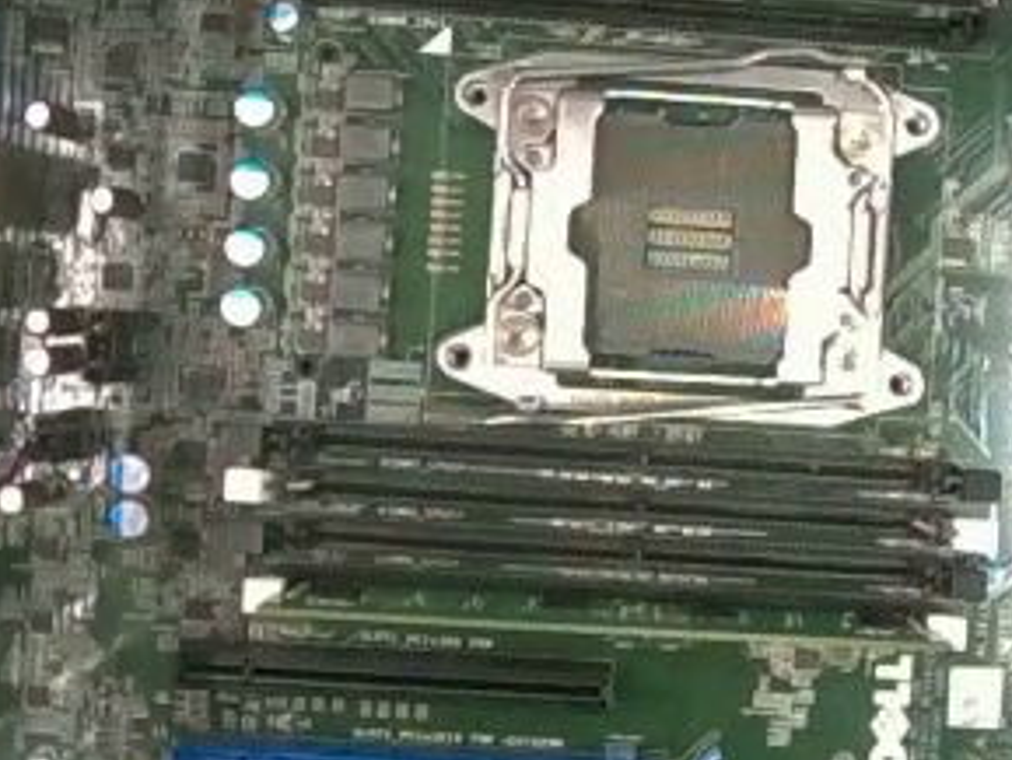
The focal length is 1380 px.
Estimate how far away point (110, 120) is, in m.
0.293
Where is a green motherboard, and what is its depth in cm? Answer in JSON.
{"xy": [607, 253], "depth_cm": 29.3}
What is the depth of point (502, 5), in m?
0.294
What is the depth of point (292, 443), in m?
0.284
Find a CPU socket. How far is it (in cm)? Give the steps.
Pixel: (688, 211)
Edge pixels: (492, 230), (887, 242)
Apparent size = √((887 − 492)² + (242 − 230)²) = 395 px
True size ≈ 8.4 cm
Distance from the camera = focal length × true size / apparent size = 1380 × 8.4 / 395 = 29.3 cm
